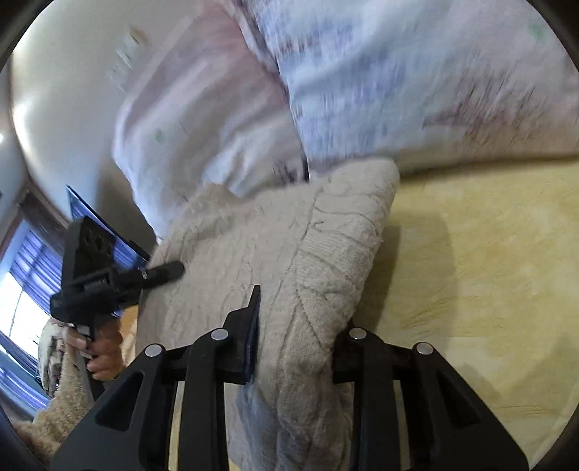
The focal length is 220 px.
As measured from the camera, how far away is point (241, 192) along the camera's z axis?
0.324 m

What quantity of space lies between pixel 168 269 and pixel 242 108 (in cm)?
22.5

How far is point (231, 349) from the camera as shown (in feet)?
0.250

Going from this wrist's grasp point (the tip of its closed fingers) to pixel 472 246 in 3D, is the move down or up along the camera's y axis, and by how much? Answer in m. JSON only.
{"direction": "up", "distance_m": 0.029}

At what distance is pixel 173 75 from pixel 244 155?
0.183m

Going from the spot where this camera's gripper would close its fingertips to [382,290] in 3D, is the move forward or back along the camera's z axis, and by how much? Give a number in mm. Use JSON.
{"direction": "forward", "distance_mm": 26}

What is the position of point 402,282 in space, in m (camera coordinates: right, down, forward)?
(0.084, 0.034, 0.148)

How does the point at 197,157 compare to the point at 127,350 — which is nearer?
the point at 197,157

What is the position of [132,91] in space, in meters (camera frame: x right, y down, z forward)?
(-0.283, -0.261, 0.263)

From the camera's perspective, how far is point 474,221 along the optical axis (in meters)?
0.136

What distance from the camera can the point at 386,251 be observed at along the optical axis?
0.174 metres

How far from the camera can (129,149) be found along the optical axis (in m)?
0.337

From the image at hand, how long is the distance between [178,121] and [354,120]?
258mm

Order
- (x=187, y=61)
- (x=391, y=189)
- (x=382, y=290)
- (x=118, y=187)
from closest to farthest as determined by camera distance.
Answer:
(x=391, y=189) → (x=382, y=290) → (x=187, y=61) → (x=118, y=187)

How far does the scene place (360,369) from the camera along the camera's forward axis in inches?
2.47

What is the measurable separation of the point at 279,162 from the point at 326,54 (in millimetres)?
156

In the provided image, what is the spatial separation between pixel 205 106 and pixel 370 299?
1.024 ft

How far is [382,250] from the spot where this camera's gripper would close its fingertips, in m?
0.095

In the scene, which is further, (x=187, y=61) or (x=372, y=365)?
(x=187, y=61)

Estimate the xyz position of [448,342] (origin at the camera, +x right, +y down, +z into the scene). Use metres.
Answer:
(0.098, 0.065, 0.099)

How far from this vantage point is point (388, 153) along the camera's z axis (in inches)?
7.33

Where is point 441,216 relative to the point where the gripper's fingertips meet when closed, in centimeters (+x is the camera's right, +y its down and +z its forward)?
(13.1, -5.4, 3.1)

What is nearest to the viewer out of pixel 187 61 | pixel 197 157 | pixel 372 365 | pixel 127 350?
pixel 372 365

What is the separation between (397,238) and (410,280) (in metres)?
0.044

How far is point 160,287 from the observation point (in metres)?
0.194

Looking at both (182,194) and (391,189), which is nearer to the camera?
(391,189)

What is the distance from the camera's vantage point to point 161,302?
181 mm
